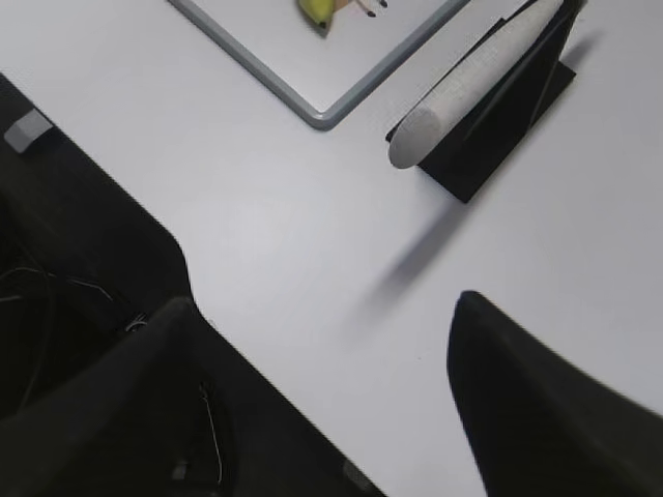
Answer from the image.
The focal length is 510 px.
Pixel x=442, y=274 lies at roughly 0.351 meters from the camera.
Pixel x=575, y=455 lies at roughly 0.067 meters from the camera.
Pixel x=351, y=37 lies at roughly 0.400 meters from the camera.
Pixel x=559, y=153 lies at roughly 0.393 meters from the camera.
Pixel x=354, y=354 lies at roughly 0.326 meters from the camera.
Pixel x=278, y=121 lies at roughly 0.376 meters from the camera.
